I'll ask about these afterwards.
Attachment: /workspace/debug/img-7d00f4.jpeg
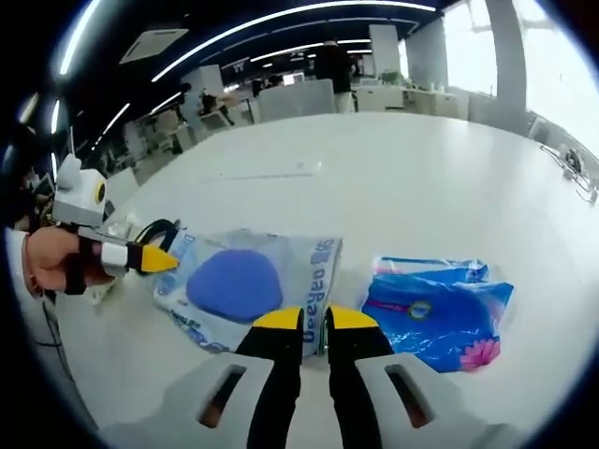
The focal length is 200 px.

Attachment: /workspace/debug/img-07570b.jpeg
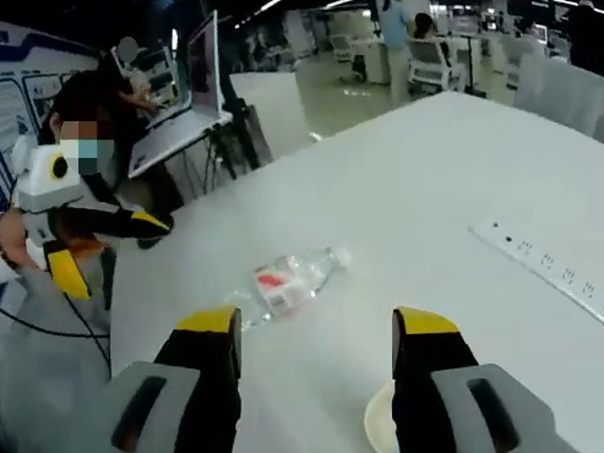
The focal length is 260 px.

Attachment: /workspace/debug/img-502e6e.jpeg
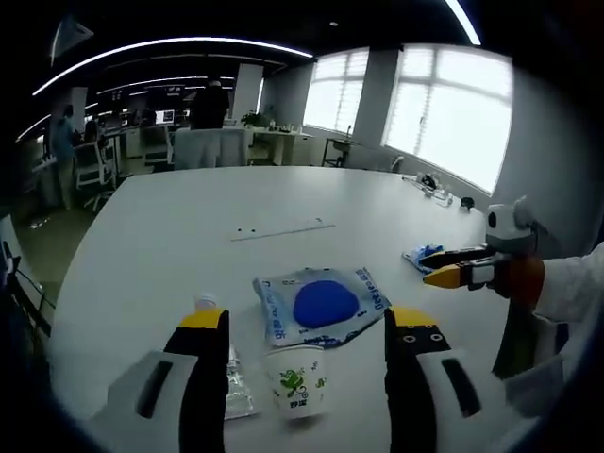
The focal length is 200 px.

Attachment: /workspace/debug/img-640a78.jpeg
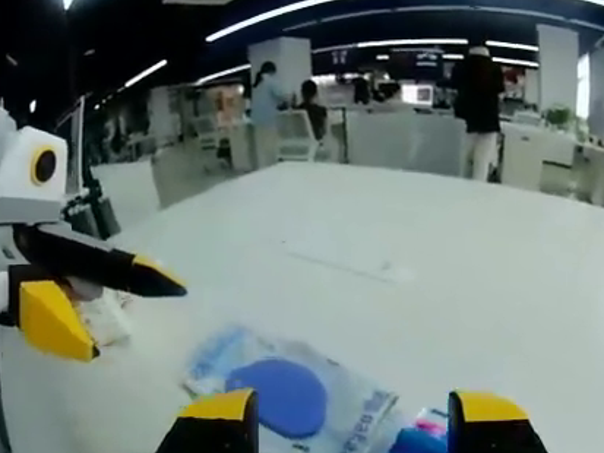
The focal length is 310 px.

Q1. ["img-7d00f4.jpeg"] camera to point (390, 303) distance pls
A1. 0.125 meters

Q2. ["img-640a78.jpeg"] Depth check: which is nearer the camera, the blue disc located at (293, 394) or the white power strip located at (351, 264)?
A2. The blue disc

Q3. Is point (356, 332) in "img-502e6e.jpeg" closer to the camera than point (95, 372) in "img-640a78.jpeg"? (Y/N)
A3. Y

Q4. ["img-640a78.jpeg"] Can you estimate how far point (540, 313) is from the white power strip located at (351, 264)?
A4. 0.298 meters

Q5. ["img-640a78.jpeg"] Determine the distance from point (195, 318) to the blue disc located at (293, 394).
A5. 0.204 meters

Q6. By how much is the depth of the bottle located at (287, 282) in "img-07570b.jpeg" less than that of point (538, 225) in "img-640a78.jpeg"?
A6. 0.248 meters

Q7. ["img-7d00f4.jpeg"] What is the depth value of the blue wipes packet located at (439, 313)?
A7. 0.114 meters

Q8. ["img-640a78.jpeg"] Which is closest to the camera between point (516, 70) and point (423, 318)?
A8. Point (423, 318)

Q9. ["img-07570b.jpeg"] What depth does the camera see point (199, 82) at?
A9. 0.584 meters

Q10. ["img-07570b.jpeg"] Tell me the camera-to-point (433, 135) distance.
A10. 0.550 meters

